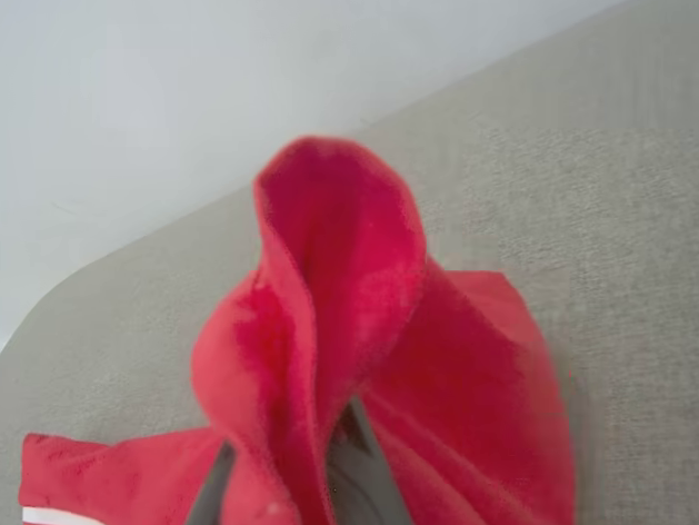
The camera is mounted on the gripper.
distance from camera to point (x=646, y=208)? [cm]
roughly 20.0 cm
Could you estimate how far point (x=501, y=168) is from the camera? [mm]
roughly 259 mm
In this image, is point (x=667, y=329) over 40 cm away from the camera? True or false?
false
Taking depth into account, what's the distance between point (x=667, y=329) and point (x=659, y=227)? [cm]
roughly 4.1 cm
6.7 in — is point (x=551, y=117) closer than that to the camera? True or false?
false
